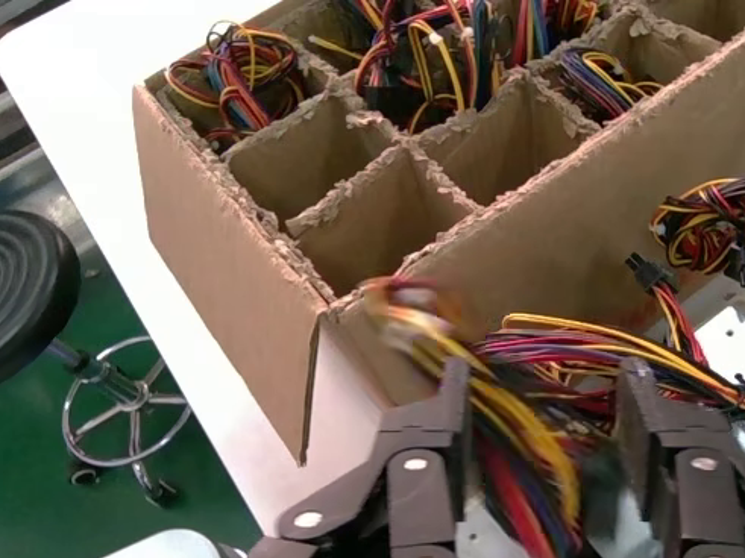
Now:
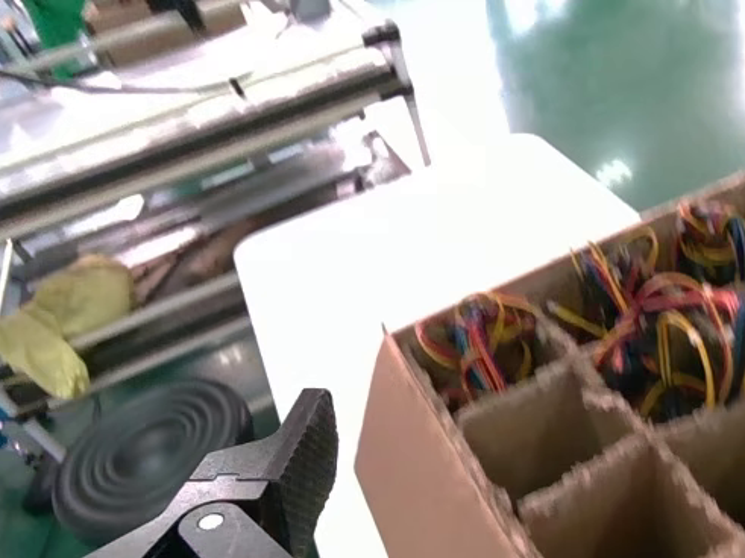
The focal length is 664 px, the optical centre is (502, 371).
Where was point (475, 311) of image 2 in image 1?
[223, 45]
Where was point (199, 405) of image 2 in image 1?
[6, 238]
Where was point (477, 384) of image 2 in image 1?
[240, 122]
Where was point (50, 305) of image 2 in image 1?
out of view
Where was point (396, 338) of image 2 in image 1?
[148, 87]
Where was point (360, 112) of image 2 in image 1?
out of view
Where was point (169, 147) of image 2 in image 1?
out of view
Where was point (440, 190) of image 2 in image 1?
out of view
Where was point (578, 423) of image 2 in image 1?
[355, 154]
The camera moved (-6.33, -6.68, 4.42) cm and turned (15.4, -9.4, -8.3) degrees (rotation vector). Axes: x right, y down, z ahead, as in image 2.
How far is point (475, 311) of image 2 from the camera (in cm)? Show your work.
In image 1: (223, 45)
Lens distortion: small
With the camera's turn undone = (223, 45) rotated by (-15.4, 9.4, 8.3) degrees = (393, 230)
Shift in x = 393 - 475 = -82 px
Pixels from centre = 393 - 502 = -109 px
Depth = (focal length × move right - pixels from centre × move ahead) / shift = (664 × (-6.33) - (-109) × 4.42) / (-82) = (-4203.12 - (-481.78)) / (-82) = -3721.34 / (-82) = 45.4 cm
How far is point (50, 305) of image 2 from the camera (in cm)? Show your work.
In image 1: out of view, so can't triangulate
Estimated depth ≈ 142.7 cm
